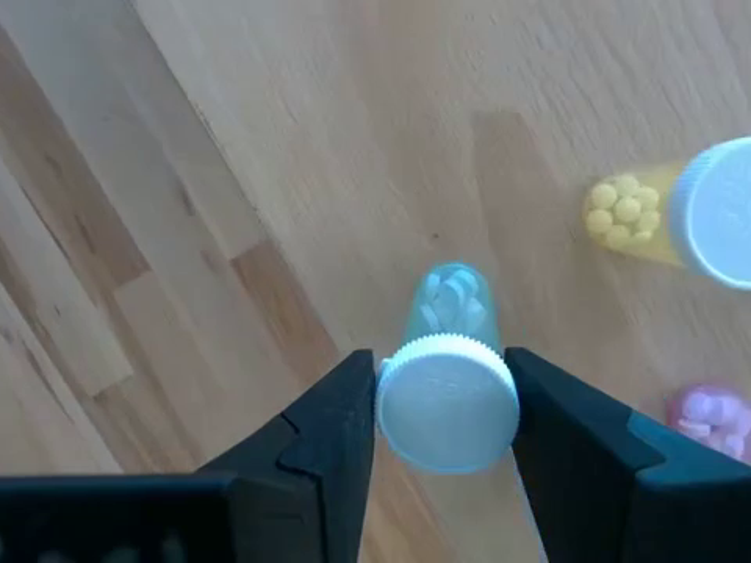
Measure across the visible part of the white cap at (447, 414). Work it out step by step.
Physical size: about 2.5 cm
Endpoints: (447, 335), (447, 473)
Size in pixels = 473 - 335 = 138 px
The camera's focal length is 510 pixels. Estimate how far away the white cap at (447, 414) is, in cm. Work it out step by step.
Depth = focal length * physical size / size in pixels = 510 * 2.5 / 138 = 9.2 cm
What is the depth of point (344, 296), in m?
0.15
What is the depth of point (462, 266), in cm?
14.5
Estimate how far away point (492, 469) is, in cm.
15.9
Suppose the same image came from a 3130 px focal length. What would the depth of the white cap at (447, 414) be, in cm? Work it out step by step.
Depth = focal length * physical size / size in pixels = 3130 * 2.5 / 138 = 56.7 cm
